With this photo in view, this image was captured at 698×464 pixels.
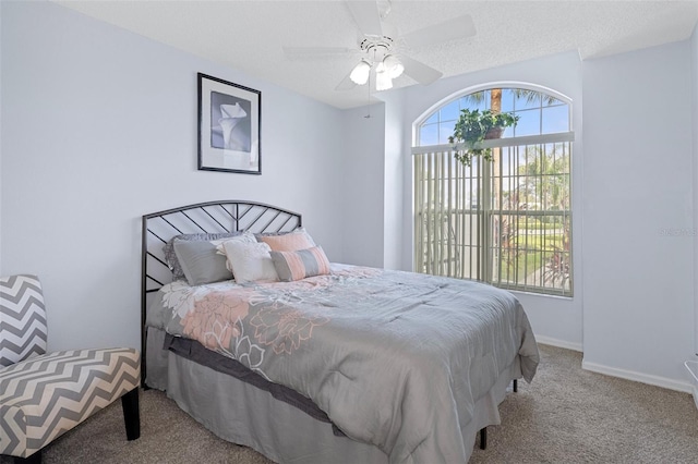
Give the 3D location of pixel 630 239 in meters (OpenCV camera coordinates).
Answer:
(2.24, 0.06, 2.99)

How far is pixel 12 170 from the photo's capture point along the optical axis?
224cm

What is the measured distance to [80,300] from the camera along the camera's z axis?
2.56 metres

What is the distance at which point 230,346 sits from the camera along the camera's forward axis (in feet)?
6.93

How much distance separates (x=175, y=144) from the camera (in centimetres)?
306

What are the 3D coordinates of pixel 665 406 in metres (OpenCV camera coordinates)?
(2.14, 1.18, 2.55)

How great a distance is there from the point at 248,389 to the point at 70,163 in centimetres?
187

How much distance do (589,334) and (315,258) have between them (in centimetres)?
239

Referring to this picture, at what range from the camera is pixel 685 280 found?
2799 mm

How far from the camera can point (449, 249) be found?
454 centimetres

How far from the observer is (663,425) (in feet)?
7.60

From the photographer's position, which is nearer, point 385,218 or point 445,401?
point 445,401

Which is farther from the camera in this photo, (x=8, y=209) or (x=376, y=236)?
(x=376, y=236)

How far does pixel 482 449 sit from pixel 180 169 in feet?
9.56

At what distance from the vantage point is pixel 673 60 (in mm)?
2824

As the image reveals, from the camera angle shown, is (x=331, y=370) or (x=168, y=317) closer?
(x=331, y=370)

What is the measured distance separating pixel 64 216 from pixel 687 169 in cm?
437

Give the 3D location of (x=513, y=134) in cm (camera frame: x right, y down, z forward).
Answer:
(179, -107, 412)

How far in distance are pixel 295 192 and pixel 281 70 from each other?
126 cm

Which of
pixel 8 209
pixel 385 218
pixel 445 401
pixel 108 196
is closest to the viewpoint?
pixel 445 401

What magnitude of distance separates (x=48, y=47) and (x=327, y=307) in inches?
94.7

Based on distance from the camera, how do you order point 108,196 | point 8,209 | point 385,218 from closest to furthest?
point 8,209 → point 108,196 → point 385,218

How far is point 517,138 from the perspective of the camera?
4.05 meters
